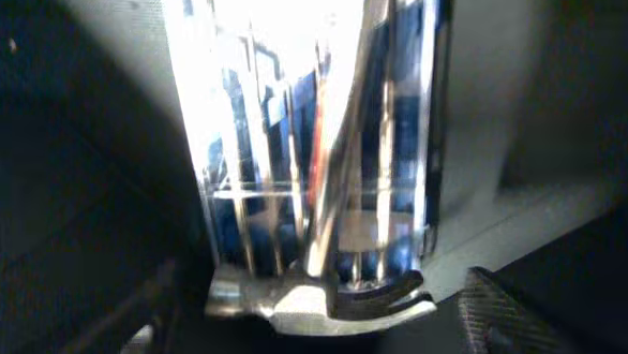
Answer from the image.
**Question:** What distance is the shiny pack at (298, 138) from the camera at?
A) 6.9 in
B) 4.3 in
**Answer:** B

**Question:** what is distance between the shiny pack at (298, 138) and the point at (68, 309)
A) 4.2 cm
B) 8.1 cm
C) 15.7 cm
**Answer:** B

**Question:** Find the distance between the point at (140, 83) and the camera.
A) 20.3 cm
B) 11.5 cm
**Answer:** B

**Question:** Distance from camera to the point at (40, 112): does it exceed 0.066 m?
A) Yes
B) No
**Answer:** A

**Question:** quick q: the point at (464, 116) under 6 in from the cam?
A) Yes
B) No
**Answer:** A

